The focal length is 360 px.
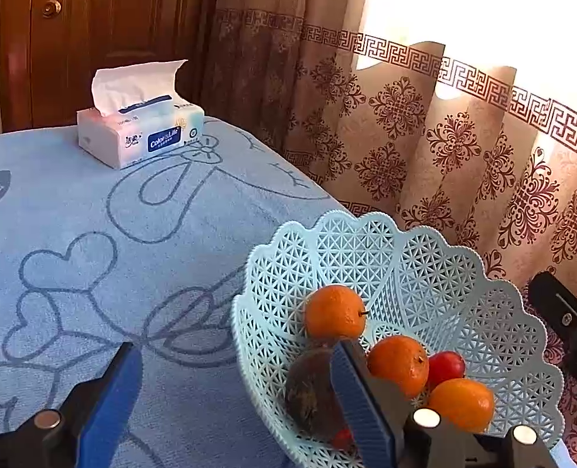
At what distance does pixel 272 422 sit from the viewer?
12.6cm

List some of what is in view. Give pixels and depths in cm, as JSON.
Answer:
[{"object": "pale blue lattice basket", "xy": [416, 253], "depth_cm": 27.0}, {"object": "dark brown fruit", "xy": [308, 397], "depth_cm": 15.1}, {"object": "patterned curtain", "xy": [503, 172], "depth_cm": 51.0}, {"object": "tissue box", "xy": [140, 134], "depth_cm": 34.4}]

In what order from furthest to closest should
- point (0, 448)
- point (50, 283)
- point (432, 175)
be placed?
point (432, 175) → point (50, 283) → point (0, 448)

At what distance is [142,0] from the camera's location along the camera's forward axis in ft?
3.323

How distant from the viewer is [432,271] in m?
0.267

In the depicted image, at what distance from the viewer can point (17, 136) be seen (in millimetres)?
355

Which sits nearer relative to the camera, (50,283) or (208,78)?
(50,283)

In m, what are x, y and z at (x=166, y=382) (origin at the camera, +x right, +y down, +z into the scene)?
(-0.064, 0.080, 0.173)

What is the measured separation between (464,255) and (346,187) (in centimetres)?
61.3

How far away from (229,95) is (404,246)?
90.7 cm

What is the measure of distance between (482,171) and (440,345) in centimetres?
49.8

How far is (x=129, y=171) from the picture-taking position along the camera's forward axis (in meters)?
0.340

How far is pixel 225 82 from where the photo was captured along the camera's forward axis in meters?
1.025

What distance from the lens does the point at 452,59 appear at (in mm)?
516

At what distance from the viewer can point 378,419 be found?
0.250 feet

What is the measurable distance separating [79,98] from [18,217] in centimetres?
111.7

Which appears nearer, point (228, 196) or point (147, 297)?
point (147, 297)

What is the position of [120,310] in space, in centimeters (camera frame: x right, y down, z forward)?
(-10.3, 4.7, 20.2)
